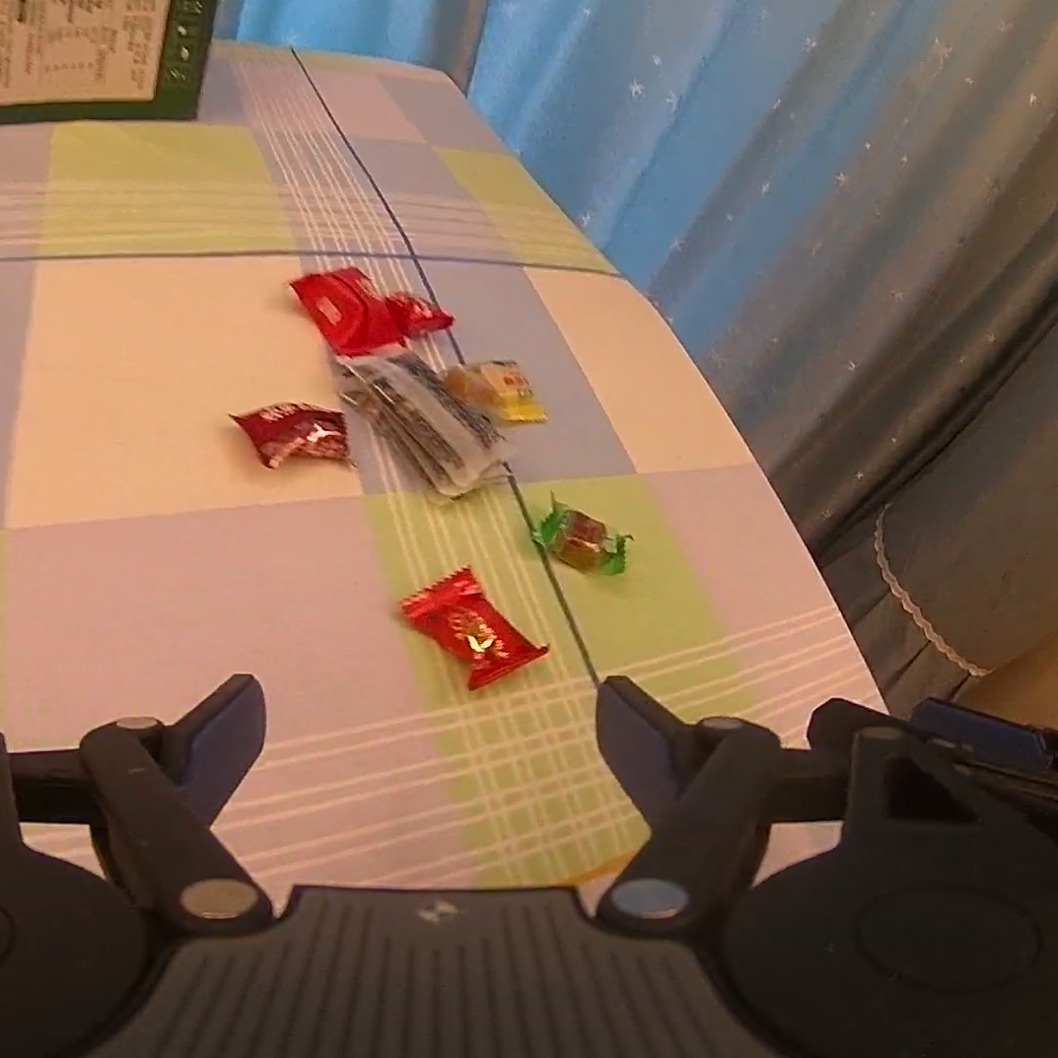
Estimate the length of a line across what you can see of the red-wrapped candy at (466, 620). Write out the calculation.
Real size ≈ 4.4 cm
Edge pixels: (434, 583), (511, 671)
Size in pixels = √((511 − 434)² + (671 − 583)²) = 117 px
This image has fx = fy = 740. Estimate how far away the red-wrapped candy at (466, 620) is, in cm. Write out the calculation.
Depth = focal length × real size / size in pixels = 740 × 4.4 / 117 = 27.8 cm
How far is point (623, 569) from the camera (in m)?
0.324
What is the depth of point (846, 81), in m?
0.721
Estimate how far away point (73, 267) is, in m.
0.335
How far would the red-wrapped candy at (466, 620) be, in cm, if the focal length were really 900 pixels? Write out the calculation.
Depth = focal length × real size / size in pixels = 900 × 4.4 / 117 = 33.8 cm
